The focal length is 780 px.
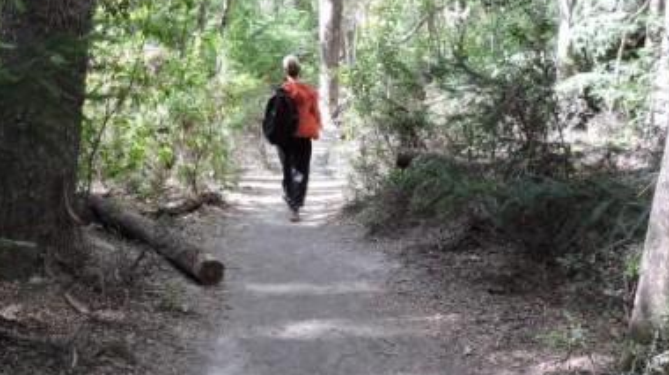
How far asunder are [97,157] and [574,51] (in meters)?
7.63

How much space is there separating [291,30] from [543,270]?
27.1 metres

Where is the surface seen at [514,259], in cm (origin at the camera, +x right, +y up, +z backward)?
(162, -65, -734)

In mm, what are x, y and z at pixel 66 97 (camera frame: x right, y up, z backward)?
(-1511, 505, -4281)

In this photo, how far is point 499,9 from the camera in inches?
343

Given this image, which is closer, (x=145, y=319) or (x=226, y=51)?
(x=145, y=319)

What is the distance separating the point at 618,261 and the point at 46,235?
4464 mm

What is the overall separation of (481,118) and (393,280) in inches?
73.1

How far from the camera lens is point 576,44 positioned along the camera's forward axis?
12.6 metres

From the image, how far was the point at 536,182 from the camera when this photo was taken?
7.39 metres

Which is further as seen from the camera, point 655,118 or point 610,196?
point 655,118

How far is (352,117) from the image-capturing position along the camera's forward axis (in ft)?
42.3

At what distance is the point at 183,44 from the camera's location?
11.1 meters

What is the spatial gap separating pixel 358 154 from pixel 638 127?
4253 millimetres

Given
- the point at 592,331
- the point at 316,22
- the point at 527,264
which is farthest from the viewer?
the point at 316,22

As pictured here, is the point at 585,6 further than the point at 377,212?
Yes

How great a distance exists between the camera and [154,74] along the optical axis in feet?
30.6

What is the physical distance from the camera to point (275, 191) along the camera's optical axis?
13235 mm

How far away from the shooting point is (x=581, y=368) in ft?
17.2

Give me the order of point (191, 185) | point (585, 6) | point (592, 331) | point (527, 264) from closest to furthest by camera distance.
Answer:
point (592, 331), point (527, 264), point (191, 185), point (585, 6)

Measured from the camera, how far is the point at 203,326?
20.6 ft

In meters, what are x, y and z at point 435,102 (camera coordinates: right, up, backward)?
(1.25, 1.06, -9.89)

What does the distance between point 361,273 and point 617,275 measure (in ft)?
8.53
